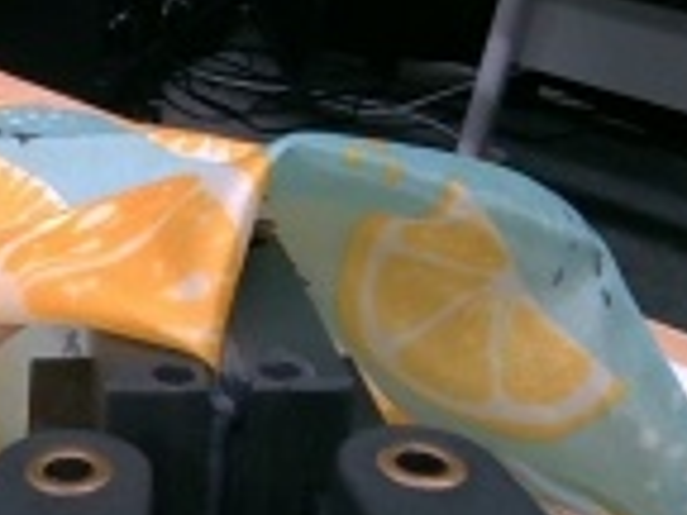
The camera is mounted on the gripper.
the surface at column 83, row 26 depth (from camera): 1.8 m
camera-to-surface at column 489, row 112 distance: 1.8 m
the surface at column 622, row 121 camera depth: 2.2 m
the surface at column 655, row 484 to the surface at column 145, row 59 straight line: 1.9 m
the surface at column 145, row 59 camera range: 2.0 m
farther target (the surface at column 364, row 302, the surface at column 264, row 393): the surface at column 364, row 302
